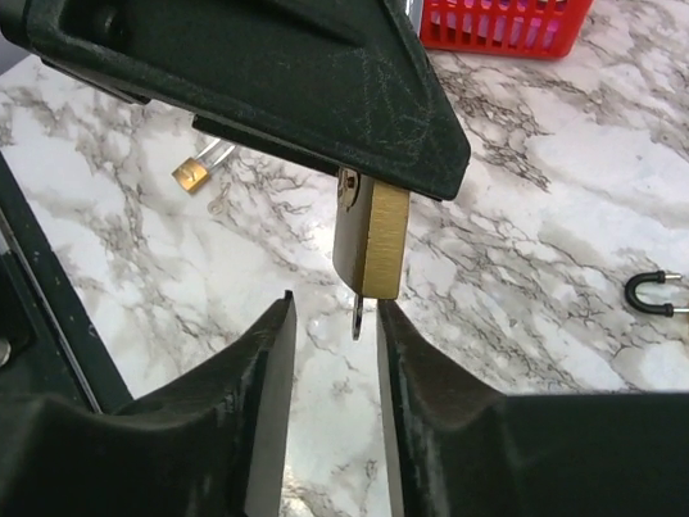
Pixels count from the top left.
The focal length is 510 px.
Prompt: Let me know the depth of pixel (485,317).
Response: approx. 390 millimeters

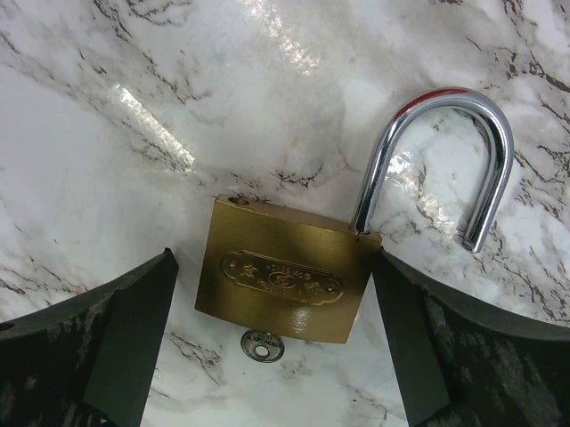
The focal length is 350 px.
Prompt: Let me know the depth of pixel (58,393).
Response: approx. 74 millimeters

